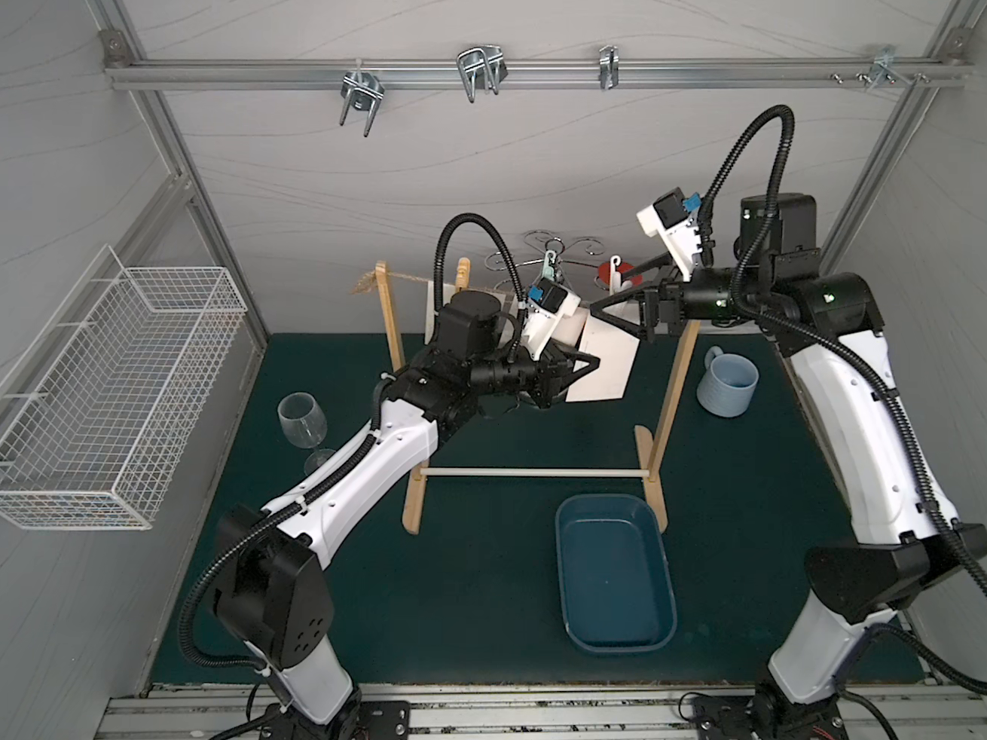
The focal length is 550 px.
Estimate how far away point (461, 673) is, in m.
0.80
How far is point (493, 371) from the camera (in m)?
0.65
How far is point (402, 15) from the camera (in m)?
0.78
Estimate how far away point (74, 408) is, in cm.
67.9
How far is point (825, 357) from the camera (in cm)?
48.1
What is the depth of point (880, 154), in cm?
93.6
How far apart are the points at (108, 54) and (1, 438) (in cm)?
55.9
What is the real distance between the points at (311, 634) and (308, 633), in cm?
0.7
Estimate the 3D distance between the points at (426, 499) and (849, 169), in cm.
95.5
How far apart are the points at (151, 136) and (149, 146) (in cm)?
1.8
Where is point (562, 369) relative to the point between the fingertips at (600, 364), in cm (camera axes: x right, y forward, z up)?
-5.9, -7.8, -1.0
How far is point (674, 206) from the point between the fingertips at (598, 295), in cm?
14.0
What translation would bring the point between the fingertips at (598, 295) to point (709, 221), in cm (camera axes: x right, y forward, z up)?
10.2, -9.0, 6.3
